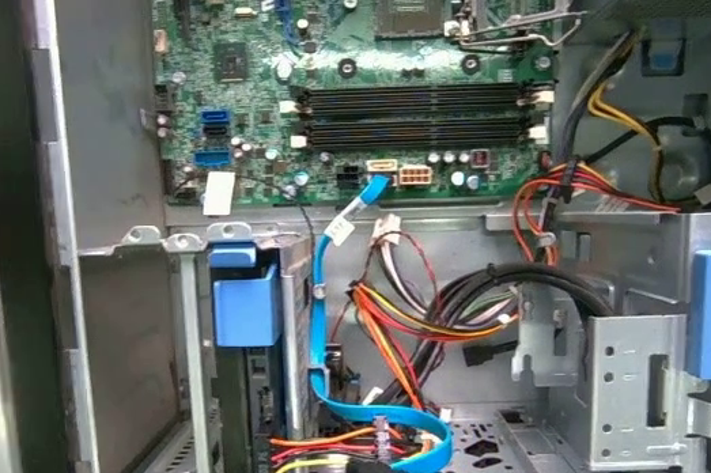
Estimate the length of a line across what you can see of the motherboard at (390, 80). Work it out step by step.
Actual span ≈ 24.3 cm
Edge pixels: (157, 80), (552, 80)
Span in pixels = 552 − 157 = 395 px
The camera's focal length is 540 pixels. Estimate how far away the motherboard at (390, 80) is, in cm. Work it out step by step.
Distance from the camera = focal length × actual span ÷ span in pixels = 540 × 24.3 ÷ 395 = 33.2 cm
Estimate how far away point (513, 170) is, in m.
0.33
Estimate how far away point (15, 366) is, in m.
0.20
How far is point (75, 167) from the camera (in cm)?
25.0
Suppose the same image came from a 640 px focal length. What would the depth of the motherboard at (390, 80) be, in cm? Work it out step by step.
Distance from the camera = focal length × actual span ÷ span in pixels = 640 × 24.3 ÷ 395 = 39.4 cm
